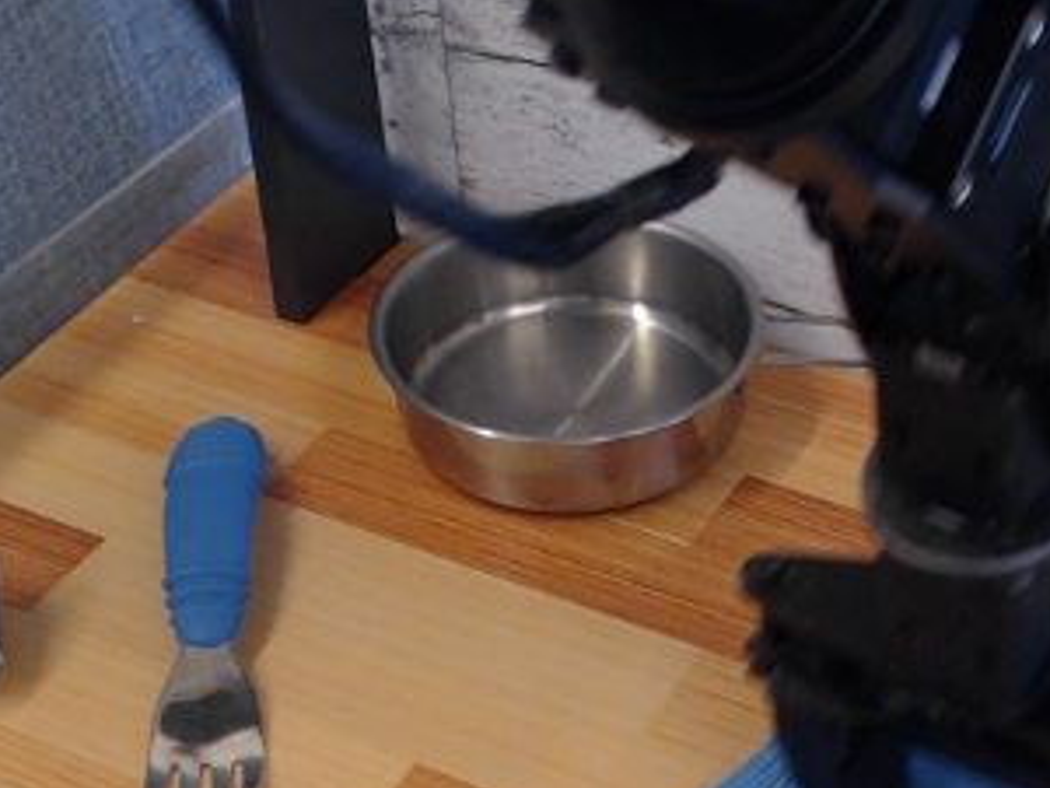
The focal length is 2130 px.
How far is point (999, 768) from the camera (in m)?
0.408
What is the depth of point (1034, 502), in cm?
35.3
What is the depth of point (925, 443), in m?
0.349
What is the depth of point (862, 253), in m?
0.339
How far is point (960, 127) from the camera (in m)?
0.276
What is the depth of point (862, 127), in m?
0.260
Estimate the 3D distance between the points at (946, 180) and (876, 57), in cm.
4.4
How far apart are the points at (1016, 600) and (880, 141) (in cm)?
11.7
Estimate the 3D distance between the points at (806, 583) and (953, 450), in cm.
7.3
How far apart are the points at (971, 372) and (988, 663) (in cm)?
6.5
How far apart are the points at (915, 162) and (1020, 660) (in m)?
0.123
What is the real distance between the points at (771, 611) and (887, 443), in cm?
7.3
